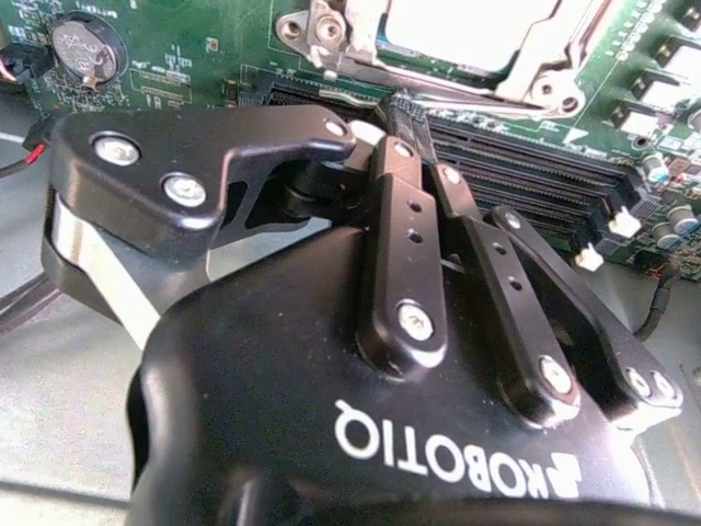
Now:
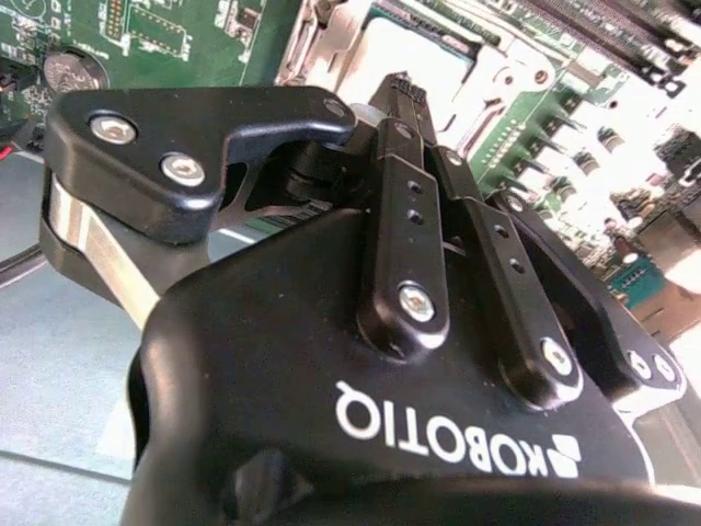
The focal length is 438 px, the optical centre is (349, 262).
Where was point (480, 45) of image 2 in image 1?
out of view
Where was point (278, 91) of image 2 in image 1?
moved
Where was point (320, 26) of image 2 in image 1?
out of view
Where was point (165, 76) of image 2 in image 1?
[184, 24]
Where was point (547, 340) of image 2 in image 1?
on the gripper
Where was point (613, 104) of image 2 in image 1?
out of view
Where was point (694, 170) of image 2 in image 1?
out of view
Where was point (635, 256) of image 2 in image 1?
out of view
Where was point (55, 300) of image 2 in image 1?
hidden
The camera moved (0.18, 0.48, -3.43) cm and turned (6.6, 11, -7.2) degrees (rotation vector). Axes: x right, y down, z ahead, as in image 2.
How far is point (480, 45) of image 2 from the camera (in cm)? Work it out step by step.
Same point in image 1: out of view, so can't triangulate
Depth ≈ 15.1 cm
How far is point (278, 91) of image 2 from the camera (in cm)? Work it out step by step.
Same point in image 1: it moved, so can't triangulate
Depth ≈ 10.1 cm
